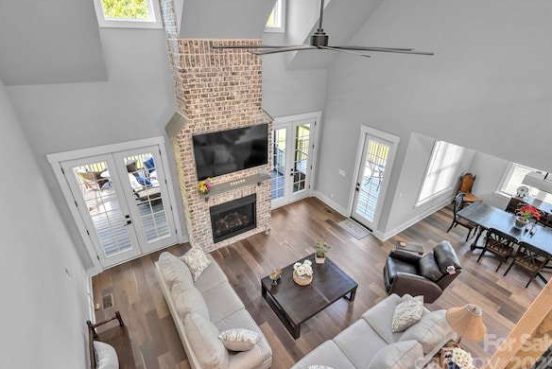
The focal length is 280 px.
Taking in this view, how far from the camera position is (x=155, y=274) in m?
5.18

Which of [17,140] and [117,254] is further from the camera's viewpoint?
[117,254]

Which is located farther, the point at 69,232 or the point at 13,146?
the point at 69,232

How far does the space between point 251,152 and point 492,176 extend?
605 centimetres

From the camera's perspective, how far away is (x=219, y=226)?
574 cm

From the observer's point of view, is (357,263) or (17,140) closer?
(17,140)

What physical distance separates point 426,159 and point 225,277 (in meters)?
4.50

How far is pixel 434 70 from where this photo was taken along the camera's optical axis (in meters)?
4.39

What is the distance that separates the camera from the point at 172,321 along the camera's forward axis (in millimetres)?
4375

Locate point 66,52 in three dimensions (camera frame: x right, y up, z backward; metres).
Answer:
(-2.54, 1.60, -3.50)

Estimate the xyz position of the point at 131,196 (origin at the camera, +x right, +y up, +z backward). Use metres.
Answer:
(-2.51, -0.21, -5.00)

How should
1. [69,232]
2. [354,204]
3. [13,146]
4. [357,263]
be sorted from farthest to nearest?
[354,204]
[357,263]
[69,232]
[13,146]

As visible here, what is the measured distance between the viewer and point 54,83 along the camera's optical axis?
386 cm

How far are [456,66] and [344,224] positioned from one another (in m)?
3.74

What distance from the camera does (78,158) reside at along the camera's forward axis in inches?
171

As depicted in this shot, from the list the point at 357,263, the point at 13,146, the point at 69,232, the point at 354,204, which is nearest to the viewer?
the point at 13,146

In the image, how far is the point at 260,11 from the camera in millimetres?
4099

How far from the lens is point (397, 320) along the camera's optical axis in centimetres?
362

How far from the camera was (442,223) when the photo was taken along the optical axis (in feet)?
22.2

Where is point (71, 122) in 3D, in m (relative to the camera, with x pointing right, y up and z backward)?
(-2.94, 0.89, -4.13)

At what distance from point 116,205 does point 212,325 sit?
287cm

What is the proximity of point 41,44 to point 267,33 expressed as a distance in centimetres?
328

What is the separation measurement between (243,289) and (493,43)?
16.8 ft
